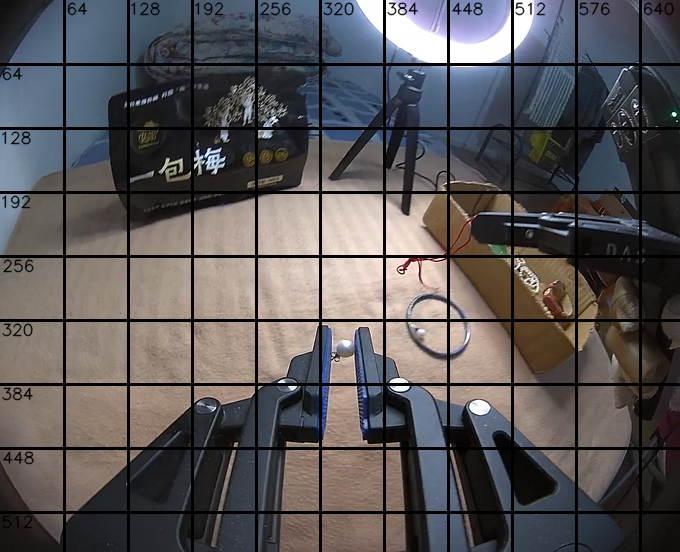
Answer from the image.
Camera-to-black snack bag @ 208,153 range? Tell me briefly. Estimated at 23.9cm.
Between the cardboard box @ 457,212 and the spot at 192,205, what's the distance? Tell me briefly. My estimate is 31.2cm.
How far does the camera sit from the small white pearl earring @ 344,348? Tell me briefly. About 11.6cm.
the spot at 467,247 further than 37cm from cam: No.
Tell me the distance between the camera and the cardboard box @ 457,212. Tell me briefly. Estimated at 27.4cm.
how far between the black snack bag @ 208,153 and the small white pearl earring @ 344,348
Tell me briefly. It comes to 24.9cm.
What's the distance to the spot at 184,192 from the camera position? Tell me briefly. Maybe 24.5cm.
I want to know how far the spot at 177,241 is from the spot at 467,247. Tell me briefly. It's about 31.9cm.
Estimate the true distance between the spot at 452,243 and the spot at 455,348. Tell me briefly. 13.3cm
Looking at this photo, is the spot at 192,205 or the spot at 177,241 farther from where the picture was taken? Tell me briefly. I'd go with the spot at 192,205.
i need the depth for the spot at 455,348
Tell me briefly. Looks like 22.5cm.
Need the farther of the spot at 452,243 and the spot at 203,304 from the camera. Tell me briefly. The spot at 452,243 is deeper.
